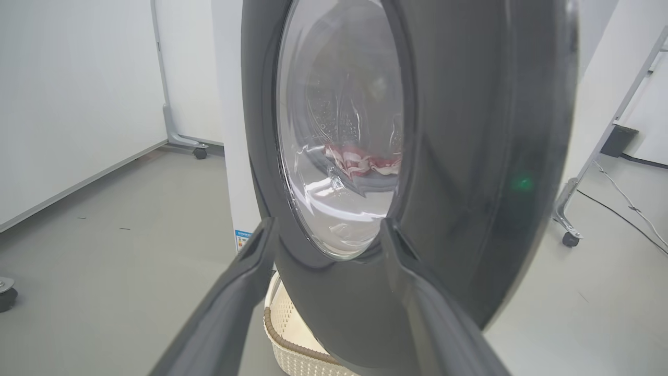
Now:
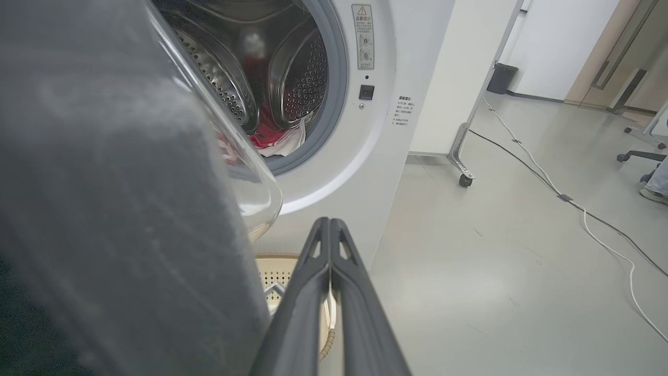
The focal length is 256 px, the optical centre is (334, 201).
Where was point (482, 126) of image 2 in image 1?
[592, 188]
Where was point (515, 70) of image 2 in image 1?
[635, 132]
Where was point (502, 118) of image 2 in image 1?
[617, 182]
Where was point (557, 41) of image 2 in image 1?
out of view
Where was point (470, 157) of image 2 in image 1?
[576, 218]
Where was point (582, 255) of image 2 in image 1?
out of view
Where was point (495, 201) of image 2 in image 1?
[606, 268]
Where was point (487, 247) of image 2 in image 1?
[594, 316]
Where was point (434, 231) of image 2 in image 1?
[530, 284]
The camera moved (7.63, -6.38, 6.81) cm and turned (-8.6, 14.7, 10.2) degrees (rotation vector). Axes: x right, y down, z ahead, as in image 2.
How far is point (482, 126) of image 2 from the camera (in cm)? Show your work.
In image 1: (592, 188)
Lens distortion: too large to triangulate
Estimated depth ~ 191.6 cm
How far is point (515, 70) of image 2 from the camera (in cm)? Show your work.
In image 1: (635, 132)
Lens distortion: too large to triangulate
Estimated depth ~ 277.8 cm
